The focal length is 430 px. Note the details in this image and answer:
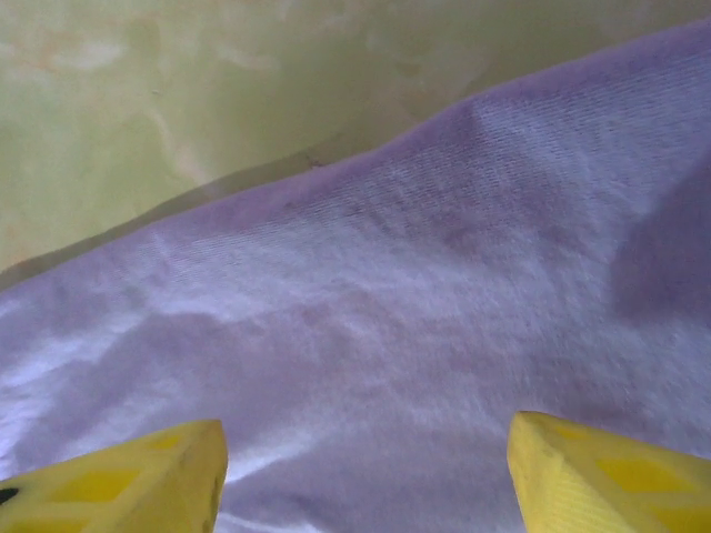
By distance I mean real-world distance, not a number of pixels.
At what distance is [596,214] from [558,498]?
0.052 m

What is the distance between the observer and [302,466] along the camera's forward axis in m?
0.143

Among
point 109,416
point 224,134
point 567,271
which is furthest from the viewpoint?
point 109,416

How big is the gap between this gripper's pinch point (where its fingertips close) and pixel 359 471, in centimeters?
4.9

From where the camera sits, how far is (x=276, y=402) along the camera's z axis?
0.138m

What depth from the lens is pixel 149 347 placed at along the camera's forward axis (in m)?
0.154

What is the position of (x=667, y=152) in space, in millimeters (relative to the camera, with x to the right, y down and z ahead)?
(53, -20, 73)

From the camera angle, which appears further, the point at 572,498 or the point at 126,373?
the point at 126,373

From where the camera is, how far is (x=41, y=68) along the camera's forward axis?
0.446ft

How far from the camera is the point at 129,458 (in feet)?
0.241

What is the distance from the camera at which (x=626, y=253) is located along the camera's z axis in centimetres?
8.6

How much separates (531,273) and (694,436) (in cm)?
5.0

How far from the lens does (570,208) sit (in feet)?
0.282

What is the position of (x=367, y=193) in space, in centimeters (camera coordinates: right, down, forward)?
(0.2, -1.7, 9.8)

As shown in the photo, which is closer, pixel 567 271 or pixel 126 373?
pixel 567 271

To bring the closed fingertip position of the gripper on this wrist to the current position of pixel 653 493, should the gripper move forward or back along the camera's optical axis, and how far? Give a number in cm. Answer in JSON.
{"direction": "back", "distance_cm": 3.2}

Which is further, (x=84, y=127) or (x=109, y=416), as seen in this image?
(x=109, y=416)

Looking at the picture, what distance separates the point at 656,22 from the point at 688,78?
0.018m

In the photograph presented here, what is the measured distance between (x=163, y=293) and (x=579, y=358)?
0.123m

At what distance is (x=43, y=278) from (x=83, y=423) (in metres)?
0.067

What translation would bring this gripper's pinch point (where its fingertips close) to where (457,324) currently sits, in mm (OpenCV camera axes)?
(23, -22, 15)

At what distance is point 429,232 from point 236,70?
0.065 m

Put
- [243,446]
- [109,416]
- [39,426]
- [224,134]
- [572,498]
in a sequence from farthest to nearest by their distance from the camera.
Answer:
1. [39,426]
2. [109,416]
3. [243,446]
4. [224,134]
5. [572,498]

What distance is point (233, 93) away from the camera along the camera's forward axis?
0.113 m

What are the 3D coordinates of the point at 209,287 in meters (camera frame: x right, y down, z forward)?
(-0.046, 0.006, 0.133)

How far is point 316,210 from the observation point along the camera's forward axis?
0.104 metres

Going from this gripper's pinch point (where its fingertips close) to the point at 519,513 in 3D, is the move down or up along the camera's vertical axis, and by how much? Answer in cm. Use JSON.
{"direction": "down", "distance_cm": 3.1}
